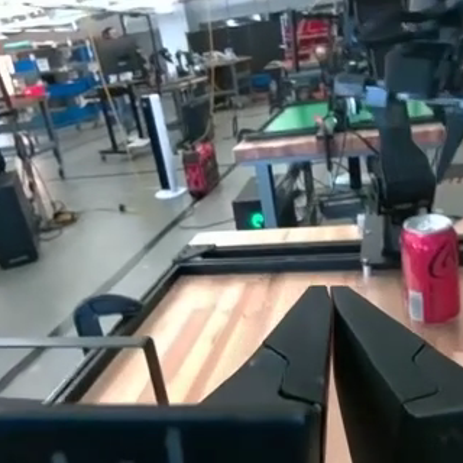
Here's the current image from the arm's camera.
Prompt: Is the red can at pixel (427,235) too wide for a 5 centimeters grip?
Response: Yes

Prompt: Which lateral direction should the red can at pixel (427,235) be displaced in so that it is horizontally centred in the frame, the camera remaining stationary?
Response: Left

